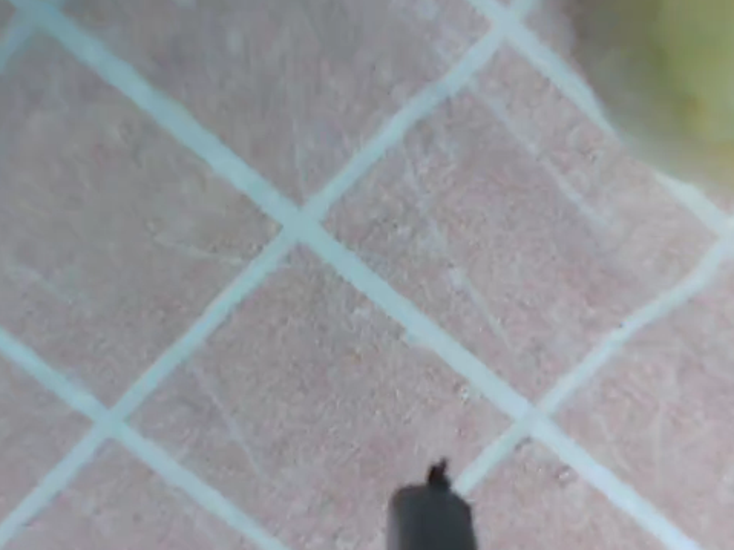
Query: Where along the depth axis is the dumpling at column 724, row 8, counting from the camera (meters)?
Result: 0.178 m
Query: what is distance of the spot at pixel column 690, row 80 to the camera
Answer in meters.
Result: 0.188 m
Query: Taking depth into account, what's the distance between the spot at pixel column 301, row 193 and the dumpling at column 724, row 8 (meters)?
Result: 0.058 m
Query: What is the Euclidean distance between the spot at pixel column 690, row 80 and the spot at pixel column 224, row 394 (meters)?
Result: 0.076 m
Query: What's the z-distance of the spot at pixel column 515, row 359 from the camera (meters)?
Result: 0.207 m
